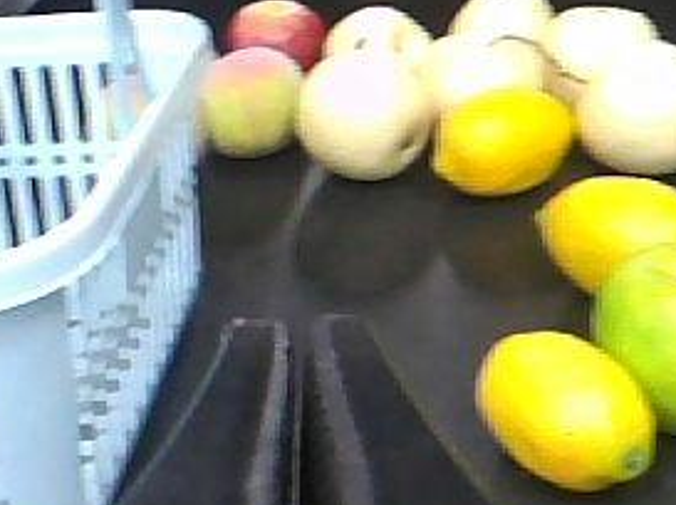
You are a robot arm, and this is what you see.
Query: Does the yellow fruit near (560,404) measure less than 30 mm from side to side? (Y/N)
Result: N.
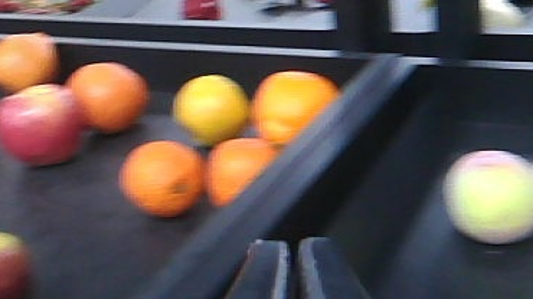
Query: Does the orange near (110,91) measure less than 200 mm from side to side? (Y/N)
Result: Y.
